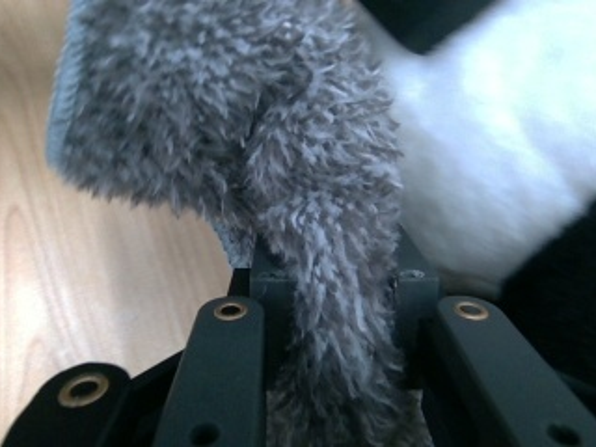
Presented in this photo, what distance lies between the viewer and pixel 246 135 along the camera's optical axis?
0.287 ft

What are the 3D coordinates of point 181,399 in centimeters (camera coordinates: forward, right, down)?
(5.2, -1.5, 2.3)

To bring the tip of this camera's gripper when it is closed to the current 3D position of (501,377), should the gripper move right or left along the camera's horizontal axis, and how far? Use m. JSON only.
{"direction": "right", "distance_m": 0.021}

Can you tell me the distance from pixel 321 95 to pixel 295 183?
0.061 ft

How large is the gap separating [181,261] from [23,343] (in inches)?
2.62

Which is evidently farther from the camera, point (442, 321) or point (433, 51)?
point (433, 51)

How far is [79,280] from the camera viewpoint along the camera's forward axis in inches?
6.31

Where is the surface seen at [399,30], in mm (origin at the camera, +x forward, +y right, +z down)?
(92, 23, -44)

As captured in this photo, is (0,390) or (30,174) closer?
(0,390)

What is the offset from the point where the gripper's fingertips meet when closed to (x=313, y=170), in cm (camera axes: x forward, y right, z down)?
(-3.0, -0.4, -1.7)

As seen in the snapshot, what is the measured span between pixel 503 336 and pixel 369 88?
0.053 metres

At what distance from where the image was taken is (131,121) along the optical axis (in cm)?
8.6

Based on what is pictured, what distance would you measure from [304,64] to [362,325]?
0.053 meters

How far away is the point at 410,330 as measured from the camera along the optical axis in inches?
3.11

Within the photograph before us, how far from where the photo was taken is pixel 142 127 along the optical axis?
87 millimetres

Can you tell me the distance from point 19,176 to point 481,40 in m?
0.187

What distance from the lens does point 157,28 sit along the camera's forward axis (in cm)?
8.3

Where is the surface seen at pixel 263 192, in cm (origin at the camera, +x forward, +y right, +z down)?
(8.6, -0.7, -0.7)

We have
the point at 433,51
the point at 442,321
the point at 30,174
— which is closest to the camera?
the point at 442,321

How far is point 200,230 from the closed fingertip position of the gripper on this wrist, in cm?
7.2

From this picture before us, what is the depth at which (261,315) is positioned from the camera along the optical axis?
0.071 m

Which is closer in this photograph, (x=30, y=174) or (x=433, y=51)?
(x=433, y=51)

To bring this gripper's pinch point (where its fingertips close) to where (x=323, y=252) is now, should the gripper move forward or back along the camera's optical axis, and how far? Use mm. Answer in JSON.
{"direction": "back", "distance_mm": 33}

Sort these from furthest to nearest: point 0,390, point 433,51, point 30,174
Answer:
point 30,174, point 0,390, point 433,51

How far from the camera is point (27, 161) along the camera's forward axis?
179 mm

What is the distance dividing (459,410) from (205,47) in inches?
3.21

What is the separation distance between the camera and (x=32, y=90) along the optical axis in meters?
0.191
